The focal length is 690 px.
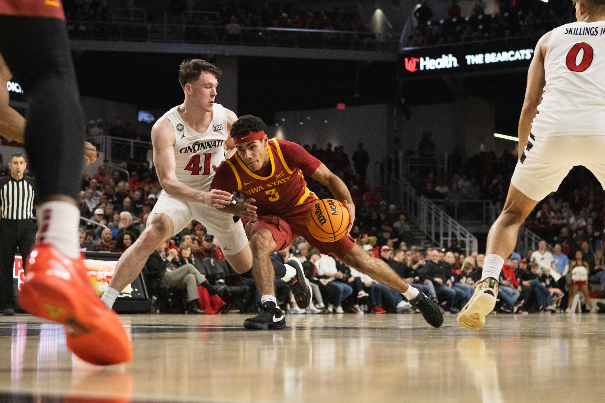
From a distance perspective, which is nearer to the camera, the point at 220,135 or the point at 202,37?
the point at 220,135

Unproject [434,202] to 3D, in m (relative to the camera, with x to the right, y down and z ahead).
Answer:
(4.01, 0.03, 21.00)

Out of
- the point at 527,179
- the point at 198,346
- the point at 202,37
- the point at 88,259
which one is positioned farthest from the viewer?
the point at 202,37

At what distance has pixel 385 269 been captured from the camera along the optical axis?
16.2 feet

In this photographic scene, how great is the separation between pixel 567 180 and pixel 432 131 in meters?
6.50

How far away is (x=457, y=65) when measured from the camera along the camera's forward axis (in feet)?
67.8

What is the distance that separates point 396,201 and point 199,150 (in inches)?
701

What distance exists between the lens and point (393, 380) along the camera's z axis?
175 cm

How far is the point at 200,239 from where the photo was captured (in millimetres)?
11773

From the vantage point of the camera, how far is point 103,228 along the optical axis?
37.8 feet

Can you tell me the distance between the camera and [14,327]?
4.77 meters

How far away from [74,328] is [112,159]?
18460 mm

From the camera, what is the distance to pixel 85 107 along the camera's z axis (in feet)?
82.8

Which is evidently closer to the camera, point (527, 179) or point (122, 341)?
point (122, 341)

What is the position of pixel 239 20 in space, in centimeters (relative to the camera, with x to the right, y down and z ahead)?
(-195, -563, 2152)

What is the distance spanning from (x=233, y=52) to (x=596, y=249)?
441 inches

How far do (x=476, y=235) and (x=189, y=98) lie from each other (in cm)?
1704

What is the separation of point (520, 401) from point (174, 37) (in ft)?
63.9

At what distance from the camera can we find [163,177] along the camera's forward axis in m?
4.67

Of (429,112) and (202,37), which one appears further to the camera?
(429,112)

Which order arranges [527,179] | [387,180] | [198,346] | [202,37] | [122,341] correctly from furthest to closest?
[387,180] → [202,37] → [527,179] → [198,346] → [122,341]

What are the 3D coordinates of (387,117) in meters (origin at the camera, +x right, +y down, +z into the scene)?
(3.21, -3.17, 26.30)

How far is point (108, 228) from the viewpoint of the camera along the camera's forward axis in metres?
11.5
